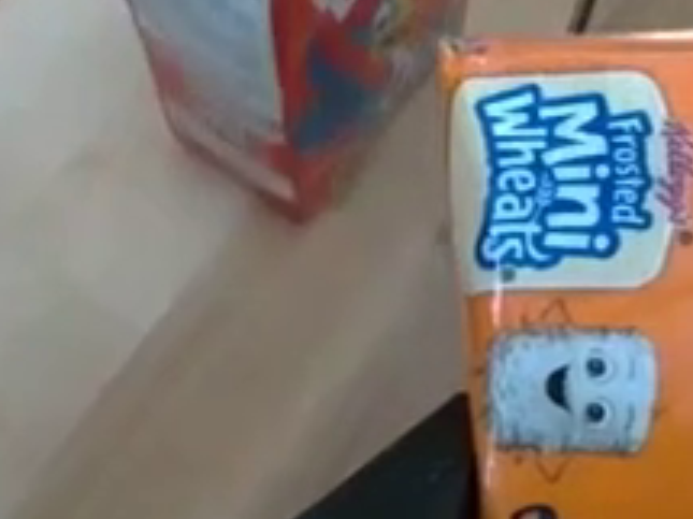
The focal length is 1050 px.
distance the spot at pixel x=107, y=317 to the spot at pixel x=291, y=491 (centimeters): 6.1
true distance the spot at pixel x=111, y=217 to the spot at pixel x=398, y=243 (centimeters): 7.1
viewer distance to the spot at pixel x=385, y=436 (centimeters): 25.6
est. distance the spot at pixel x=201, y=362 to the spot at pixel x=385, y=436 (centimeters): 4.8
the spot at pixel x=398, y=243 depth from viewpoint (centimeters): 27.1
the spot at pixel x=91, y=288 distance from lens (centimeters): 26.9
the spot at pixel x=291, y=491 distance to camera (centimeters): 25.2
